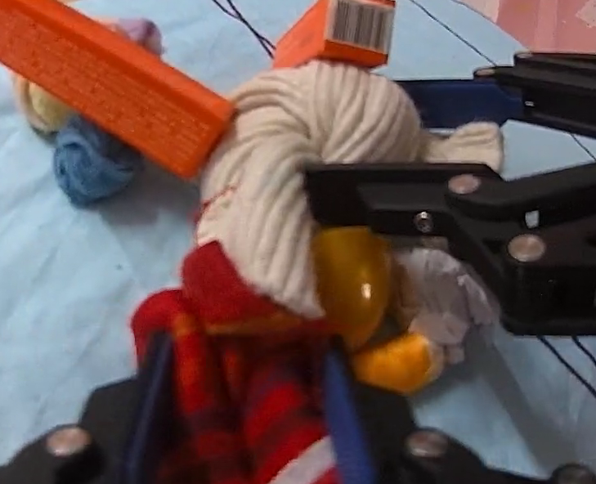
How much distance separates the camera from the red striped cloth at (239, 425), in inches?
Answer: It's about 4.2 inches away.
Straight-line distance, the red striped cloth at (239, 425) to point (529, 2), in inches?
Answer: Looks like 56.8 inches.
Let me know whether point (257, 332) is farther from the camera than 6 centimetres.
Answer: yes
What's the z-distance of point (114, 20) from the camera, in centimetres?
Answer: 16.7 centimetres or so.
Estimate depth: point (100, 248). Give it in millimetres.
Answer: Looks like 153 millimetres.
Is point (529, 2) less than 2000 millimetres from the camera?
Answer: yes
